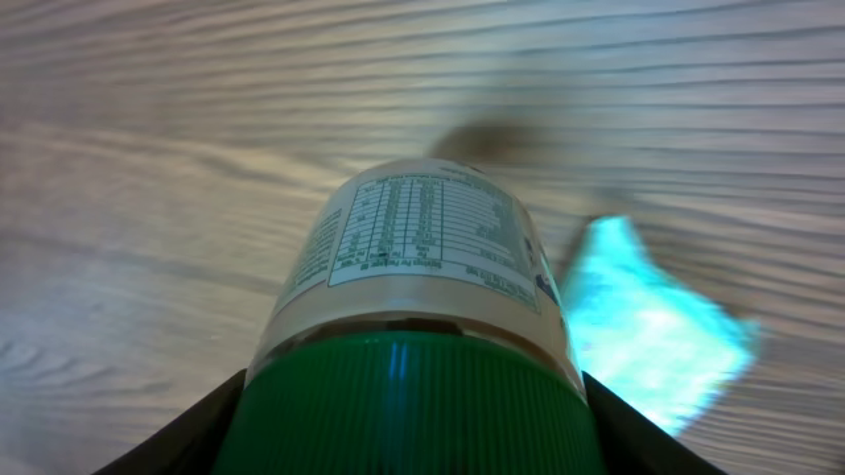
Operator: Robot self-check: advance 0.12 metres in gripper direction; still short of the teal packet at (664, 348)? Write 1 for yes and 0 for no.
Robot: 0
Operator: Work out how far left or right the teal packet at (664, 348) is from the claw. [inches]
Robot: 3.8 right
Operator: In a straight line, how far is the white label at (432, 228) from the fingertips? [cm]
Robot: 3.9
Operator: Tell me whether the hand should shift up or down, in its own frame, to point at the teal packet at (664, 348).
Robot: down
